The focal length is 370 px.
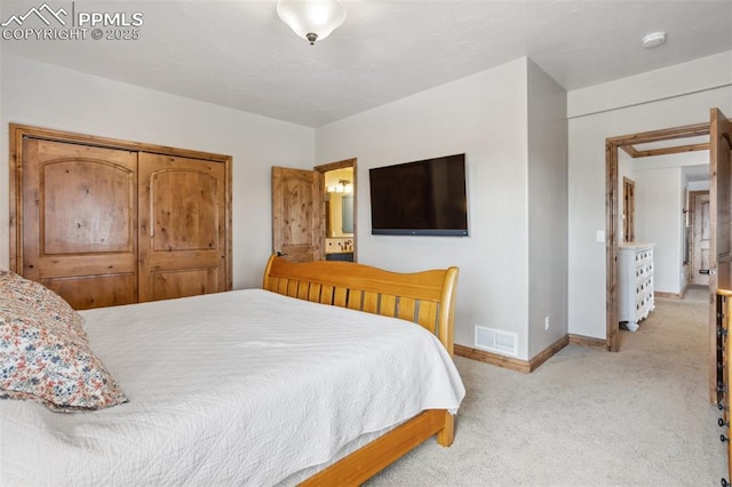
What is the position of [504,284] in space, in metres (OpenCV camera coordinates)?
(1.20, 0.35, 3.20)

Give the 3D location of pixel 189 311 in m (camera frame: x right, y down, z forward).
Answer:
(-1.08, 0.42, 2.26)

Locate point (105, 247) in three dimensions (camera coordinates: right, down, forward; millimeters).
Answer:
(-2382, 37, 3383)

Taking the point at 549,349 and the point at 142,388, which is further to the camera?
the point at 549,349

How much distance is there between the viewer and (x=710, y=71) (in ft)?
9.87

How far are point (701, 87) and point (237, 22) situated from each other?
367 centimetres

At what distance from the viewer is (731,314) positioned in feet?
5.39

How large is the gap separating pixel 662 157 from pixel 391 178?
17.1ft

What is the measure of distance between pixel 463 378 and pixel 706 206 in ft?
26.7

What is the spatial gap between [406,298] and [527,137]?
191cm

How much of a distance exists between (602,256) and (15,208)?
5.12 meters

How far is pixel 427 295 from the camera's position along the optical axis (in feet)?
6.44

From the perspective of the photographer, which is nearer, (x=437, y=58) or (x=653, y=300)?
(x=437, y=58)

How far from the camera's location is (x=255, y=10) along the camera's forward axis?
2320mm

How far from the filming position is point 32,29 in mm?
2576

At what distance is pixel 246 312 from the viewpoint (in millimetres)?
2221

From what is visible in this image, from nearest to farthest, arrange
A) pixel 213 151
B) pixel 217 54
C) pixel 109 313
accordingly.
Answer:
pixel 109 313 < pixel 217 54 < pixel 213 151

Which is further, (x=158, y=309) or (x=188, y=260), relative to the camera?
(x=188, y=260)

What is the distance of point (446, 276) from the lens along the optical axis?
1.88 meters

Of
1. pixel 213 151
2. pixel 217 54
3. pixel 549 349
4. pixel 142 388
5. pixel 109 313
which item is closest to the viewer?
pixel 142 388

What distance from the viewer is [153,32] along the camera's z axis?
257cm

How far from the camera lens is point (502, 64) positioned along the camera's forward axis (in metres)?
3.14

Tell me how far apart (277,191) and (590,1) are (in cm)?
342
